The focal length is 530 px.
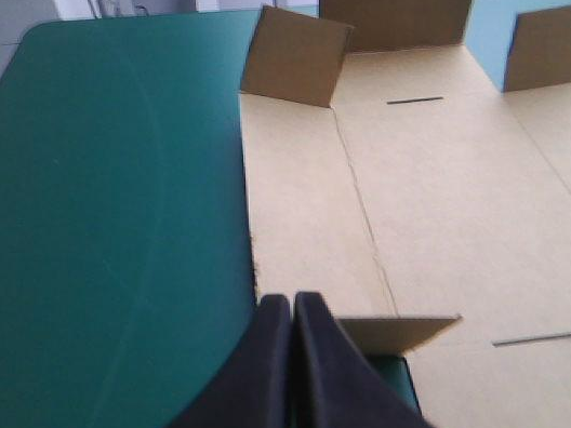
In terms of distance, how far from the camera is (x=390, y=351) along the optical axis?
350 mm

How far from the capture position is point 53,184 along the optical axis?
472 millimetres

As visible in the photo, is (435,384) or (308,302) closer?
(308,302)

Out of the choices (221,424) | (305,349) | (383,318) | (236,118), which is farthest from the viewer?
(236,118)

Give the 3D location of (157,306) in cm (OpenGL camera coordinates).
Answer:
(-9.2, -6.6, -38.7)

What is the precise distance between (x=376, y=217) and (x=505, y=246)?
100 mm

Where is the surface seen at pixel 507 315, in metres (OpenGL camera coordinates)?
(0.154, -0.070, -0.377)

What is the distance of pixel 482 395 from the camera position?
34.0cm

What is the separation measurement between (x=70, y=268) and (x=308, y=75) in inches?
11.22

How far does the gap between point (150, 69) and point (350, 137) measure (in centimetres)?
24.6

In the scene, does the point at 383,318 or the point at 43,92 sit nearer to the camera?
the point at 383,318

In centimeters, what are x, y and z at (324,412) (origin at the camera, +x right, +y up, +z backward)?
(0.5, -2.7, -7.4)

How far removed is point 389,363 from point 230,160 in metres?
0.233

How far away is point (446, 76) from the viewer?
578 millimetres

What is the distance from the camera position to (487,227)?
431 millimetres

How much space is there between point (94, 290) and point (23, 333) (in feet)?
0.173

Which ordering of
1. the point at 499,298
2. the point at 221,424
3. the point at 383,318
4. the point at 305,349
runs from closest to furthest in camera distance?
1. the point at 221,424
2. the point at 305,349
3. the point at 383,318
4. the point at 499,298

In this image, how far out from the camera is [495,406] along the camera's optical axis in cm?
33.4

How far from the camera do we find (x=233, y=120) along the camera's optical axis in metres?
0.532

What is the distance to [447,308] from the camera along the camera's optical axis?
381 millimetres

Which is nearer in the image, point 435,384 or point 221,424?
point 221,424

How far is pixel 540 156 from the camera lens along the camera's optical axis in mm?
488

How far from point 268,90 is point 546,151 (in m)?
0.272
